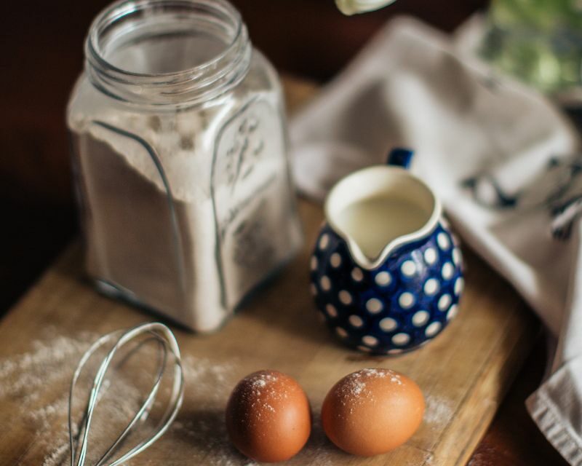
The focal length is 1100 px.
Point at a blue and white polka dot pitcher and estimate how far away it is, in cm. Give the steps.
Position in the image: (385, 261)
Endpoints: (391, 153), (391, 352)
Apparent size = 352 - 153 = 199 px
Physical size ≈ 11.5 cm
Depth = focal length · physical size / apparent size = 1100 · 11.5 / 199 = 63.6 cm
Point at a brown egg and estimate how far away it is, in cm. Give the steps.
Position in the image: (372, 411)
Endpoints: (323, 425), (423, 397)
Apparent size = √((423 - 323)² + (425 - 397)²) = 104 px
Physical size ≈ 5.5 cm
Depth = focal length · physical size / apparent size = 1100 · 5.5 / 104 = 58.2 cm
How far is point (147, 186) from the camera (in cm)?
63.2
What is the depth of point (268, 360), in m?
0.67
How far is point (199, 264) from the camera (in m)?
0.65
